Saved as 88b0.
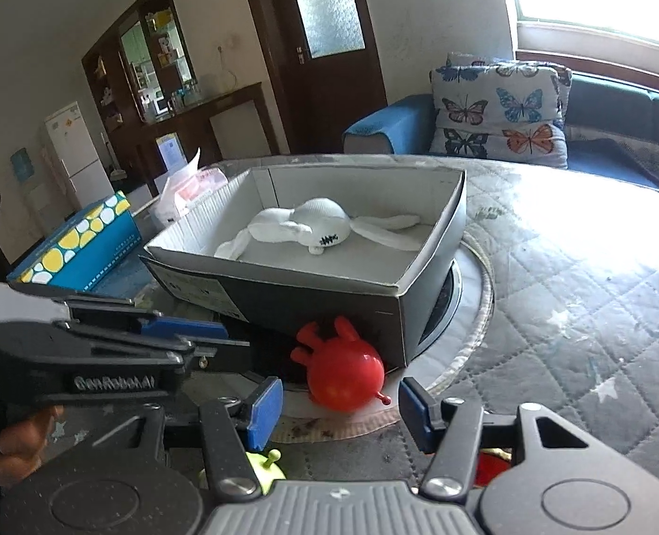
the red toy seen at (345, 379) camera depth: 0.20 metres
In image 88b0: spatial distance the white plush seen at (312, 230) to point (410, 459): 0.23 metres
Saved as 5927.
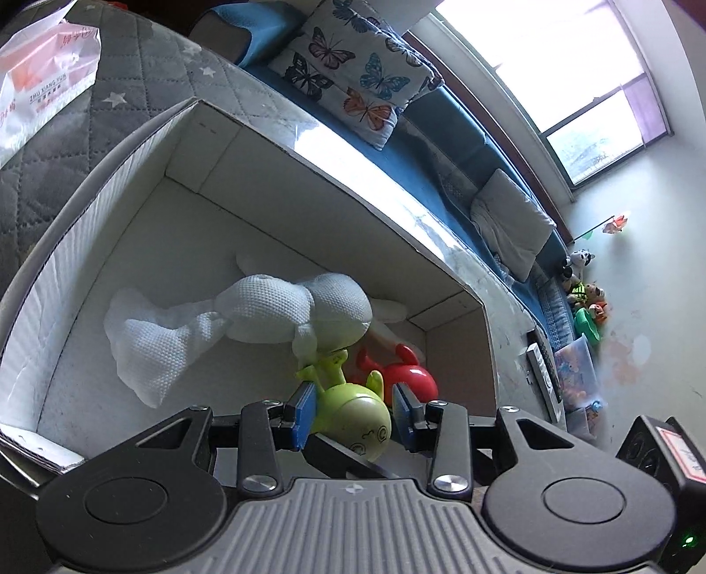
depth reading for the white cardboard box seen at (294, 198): 0.20 metres
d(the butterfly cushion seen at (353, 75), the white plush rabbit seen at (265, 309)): 1.34 metres
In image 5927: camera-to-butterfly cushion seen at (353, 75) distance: 1.09 metres
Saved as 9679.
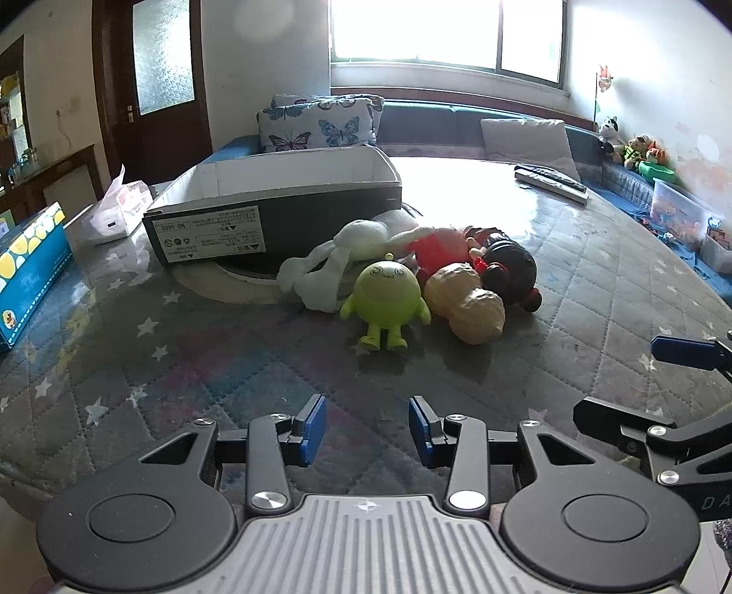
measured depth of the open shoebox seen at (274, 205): 0.30 metres
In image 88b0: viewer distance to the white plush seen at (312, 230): 0.34 metres
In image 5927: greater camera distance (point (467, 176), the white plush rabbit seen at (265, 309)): point (467, 176)
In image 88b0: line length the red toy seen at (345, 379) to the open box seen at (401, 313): 0.05 metres
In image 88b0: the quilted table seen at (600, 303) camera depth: 0.23 metres
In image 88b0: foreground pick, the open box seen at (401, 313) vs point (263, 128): the open box seen at (401, 313)
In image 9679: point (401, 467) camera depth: 0.17 metres
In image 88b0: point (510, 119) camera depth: 1.25 metres
